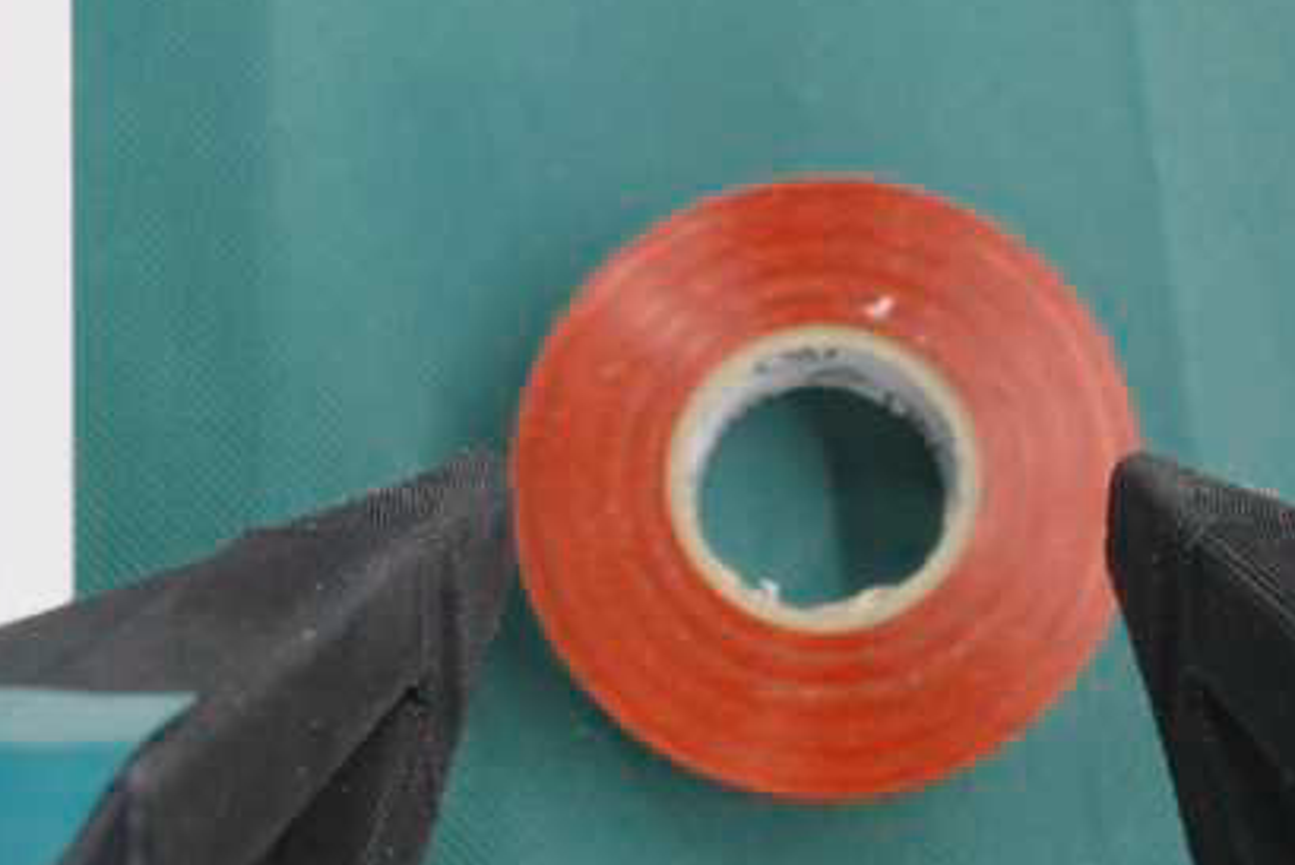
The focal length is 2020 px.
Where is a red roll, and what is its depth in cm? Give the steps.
Pixel: (869, 286)
Opposite edges: (779, 793), (858, 180)
Apparent span = √((858 − 779)² + (793 − 180)²) = 618 px
True span ≈ 7.3 cm
Depth = focal length × true span ÷ apparent span = 2020 × 7.3 ÷ 618 = 23.9 cm
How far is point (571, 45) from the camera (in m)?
0.267
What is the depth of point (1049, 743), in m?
0.243
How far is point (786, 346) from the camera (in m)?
0.238
